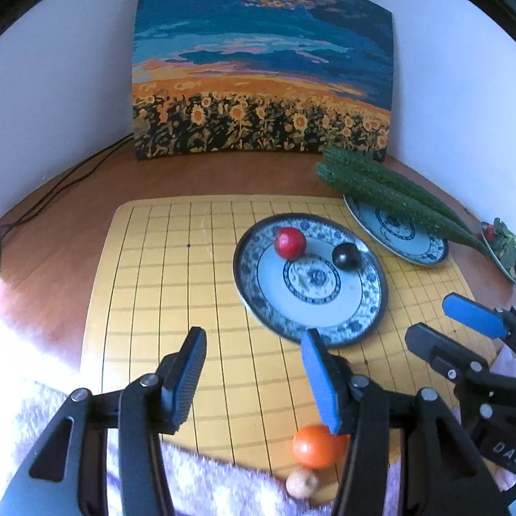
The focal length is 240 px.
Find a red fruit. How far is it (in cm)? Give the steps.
Location: (289, 242)
Endpoints: (274, 243), (306, 243)
Apparent size = 306 - 274 = 32 px
Real size ≈ 3.0 cm
Depth = focal length × real size / apparent size = 240 × 3.0 / 32 = 22.5 cm
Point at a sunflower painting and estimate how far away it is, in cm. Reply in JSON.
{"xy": [298, 76], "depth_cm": 30.5}
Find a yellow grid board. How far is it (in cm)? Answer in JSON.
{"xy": [164, 278], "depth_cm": 20.6}
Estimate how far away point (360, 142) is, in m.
0.401
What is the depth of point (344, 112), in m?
0.357
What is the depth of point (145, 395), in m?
0.067
